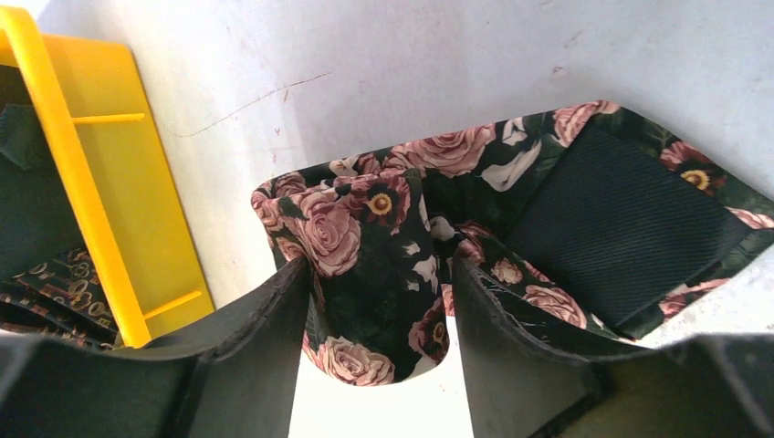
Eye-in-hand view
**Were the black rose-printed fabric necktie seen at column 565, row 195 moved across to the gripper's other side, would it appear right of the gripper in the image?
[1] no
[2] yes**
[1] no

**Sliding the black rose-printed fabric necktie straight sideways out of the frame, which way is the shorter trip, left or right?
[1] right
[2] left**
[1] right

